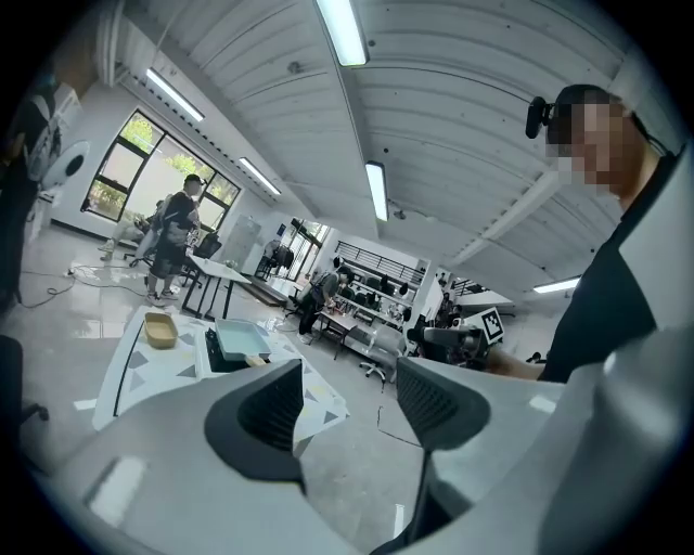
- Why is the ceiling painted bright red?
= It isn't red; it's whitish-grey.
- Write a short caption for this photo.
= A fisheye view past a gripper's jaws shows people working in a bright, white-walled workshop.
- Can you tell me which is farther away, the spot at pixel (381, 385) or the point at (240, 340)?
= spot at pixel (381, 385)
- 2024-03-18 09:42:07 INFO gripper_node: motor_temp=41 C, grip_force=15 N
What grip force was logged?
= The logged grip force was 15 N.
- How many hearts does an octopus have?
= An octopus has three hearts.
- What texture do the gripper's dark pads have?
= A ridged, bumpy grid
